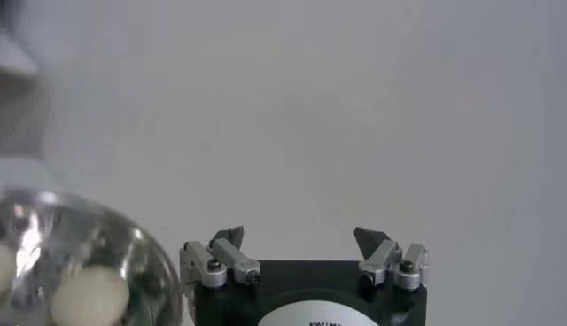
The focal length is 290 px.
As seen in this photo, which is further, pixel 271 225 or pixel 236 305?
pixel 271 225

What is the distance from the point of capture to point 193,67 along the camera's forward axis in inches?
20.58

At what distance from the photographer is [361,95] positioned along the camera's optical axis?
392mm

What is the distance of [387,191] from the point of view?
0.381m

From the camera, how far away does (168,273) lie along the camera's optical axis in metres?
0.331

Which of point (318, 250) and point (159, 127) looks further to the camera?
point (159, 127)

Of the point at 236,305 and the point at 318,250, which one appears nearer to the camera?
the point at 236,305

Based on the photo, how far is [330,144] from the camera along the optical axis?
0.413m

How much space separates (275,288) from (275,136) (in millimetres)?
323

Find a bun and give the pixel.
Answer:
(89,296)

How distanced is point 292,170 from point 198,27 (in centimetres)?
31.4

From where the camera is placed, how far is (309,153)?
0.427 metres

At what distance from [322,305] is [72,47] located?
798mm

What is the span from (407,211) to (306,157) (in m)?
0.156

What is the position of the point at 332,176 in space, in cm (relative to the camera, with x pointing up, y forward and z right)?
(-1.8, 41.3, 6.5)

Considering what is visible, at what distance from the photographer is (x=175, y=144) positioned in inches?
21.07

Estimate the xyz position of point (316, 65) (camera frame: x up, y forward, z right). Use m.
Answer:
(0.142, 0.418, 0.043)

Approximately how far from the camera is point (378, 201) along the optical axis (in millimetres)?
386
